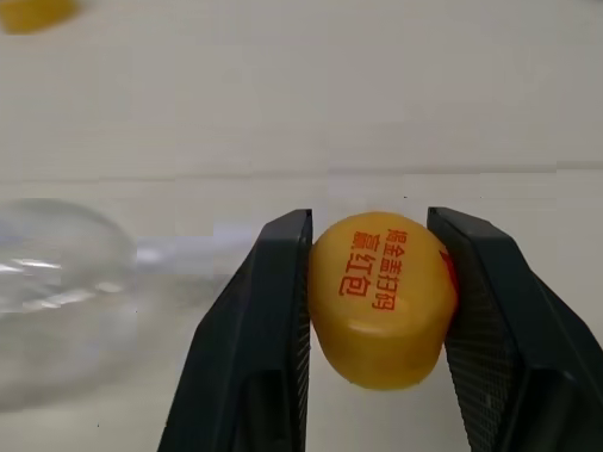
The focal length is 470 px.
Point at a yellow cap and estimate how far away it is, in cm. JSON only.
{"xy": [381, 273], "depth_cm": 7.7}
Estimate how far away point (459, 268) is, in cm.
7.9
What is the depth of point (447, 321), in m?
0.08
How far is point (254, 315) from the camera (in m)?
0.06
